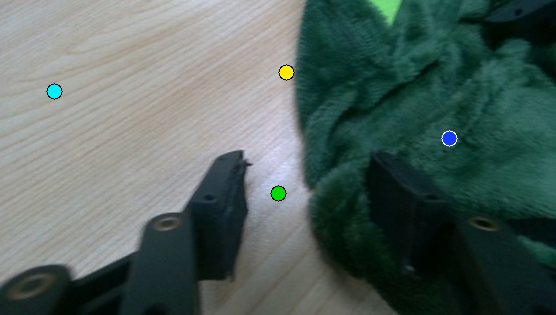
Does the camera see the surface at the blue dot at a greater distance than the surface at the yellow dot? No
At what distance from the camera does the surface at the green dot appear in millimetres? 112 mm
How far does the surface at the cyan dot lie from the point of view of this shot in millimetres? 119 mm
